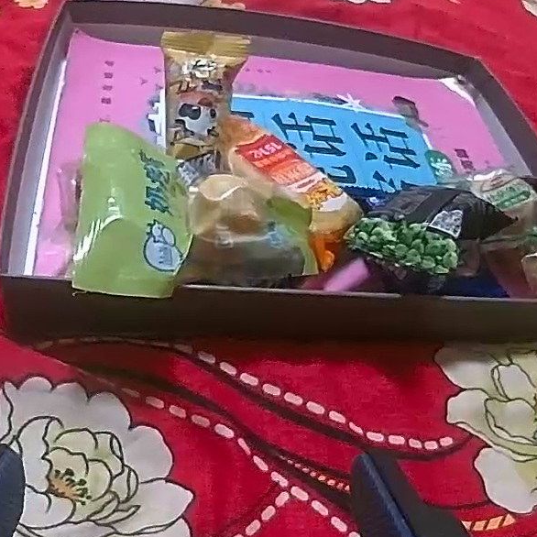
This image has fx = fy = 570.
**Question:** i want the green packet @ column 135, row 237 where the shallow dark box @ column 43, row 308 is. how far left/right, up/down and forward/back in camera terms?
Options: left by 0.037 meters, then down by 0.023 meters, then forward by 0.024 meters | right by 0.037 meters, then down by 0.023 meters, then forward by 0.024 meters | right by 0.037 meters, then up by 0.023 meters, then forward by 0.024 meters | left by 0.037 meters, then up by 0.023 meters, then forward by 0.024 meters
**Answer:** left by 0.037 meters, then down by 0.023 meters, then forward by 0.024 meters

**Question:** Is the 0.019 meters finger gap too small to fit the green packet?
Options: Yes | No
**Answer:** Yes

